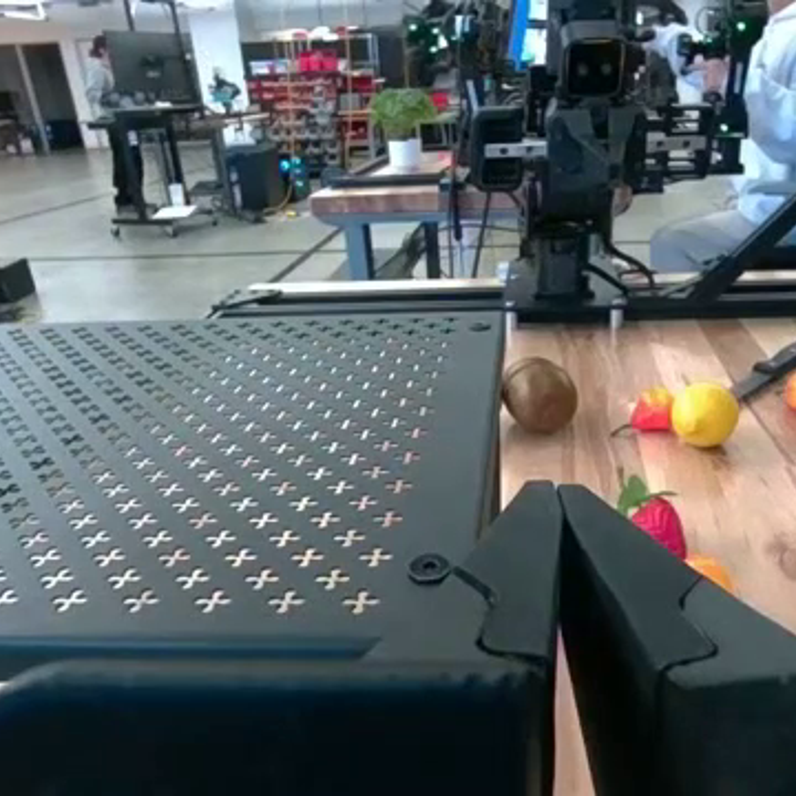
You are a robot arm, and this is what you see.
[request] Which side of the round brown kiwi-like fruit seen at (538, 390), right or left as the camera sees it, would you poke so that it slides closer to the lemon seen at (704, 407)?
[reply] Left.
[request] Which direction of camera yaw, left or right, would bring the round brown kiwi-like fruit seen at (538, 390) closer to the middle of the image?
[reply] Right.
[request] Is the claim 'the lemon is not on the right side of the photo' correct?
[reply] No.
